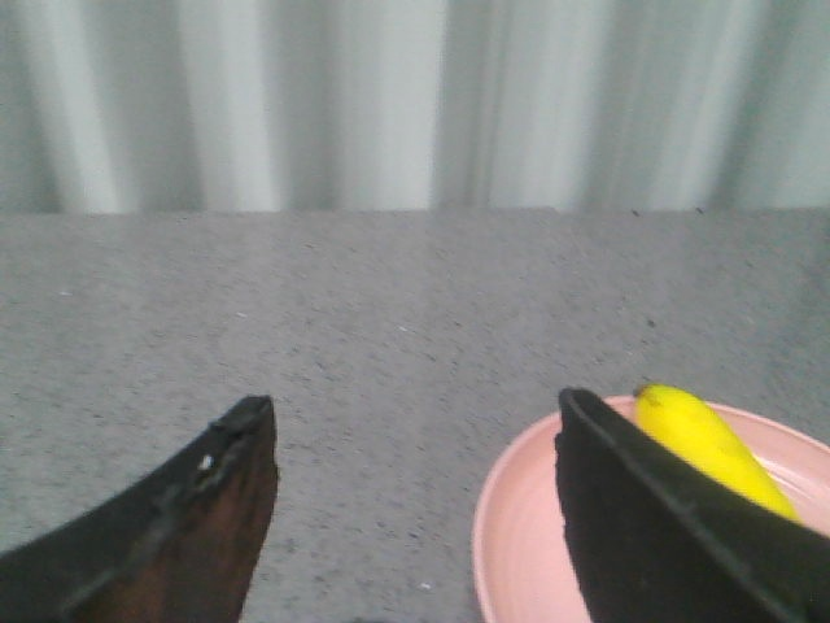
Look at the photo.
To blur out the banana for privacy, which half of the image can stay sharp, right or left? left
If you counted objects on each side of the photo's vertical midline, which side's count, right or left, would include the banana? right
